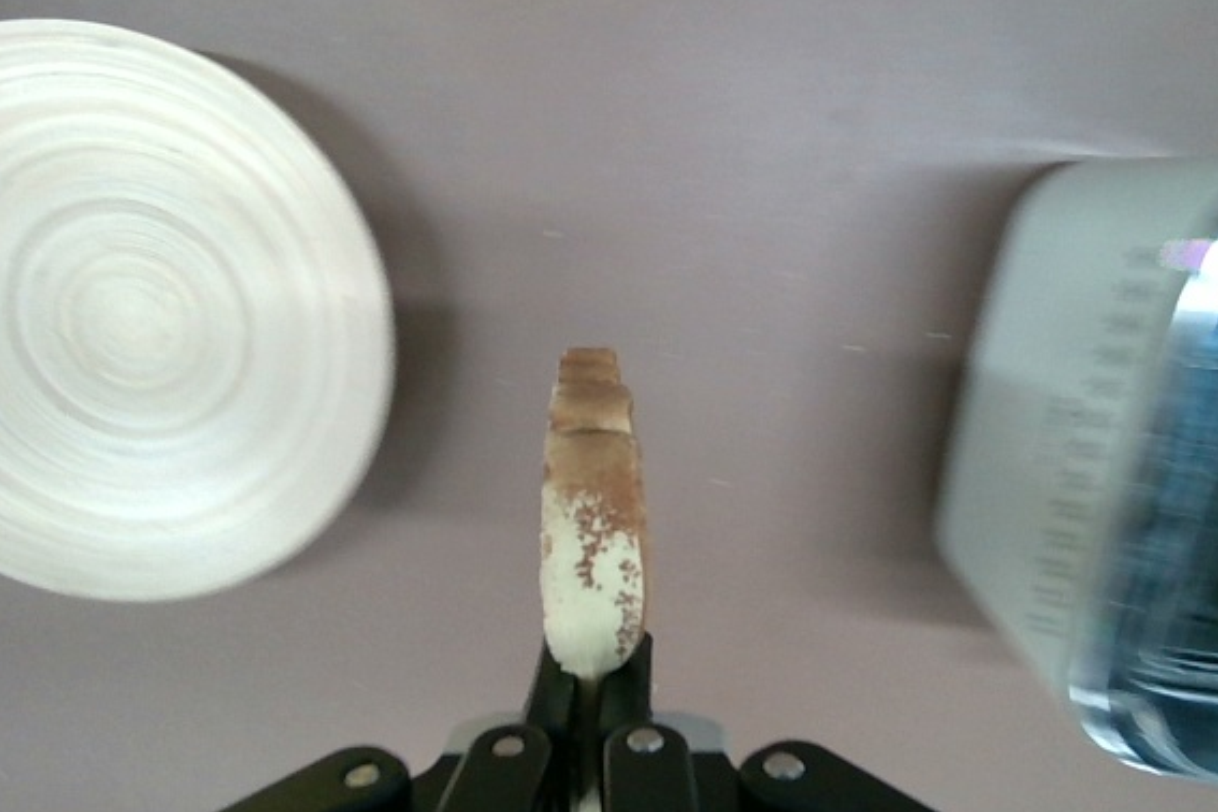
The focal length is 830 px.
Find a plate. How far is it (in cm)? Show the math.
Location: (177, 314)
Endpoints: (176, 46), (176, 598)
Size in the image = 598 - 46 = 552 px
True size: about 29.3 cm
Distance = focal length * true size / size in the image = 830 * 29.3 / 552 = 44.1 cm
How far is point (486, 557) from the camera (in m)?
0.499
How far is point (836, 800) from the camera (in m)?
0.102
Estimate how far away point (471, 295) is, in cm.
46.2
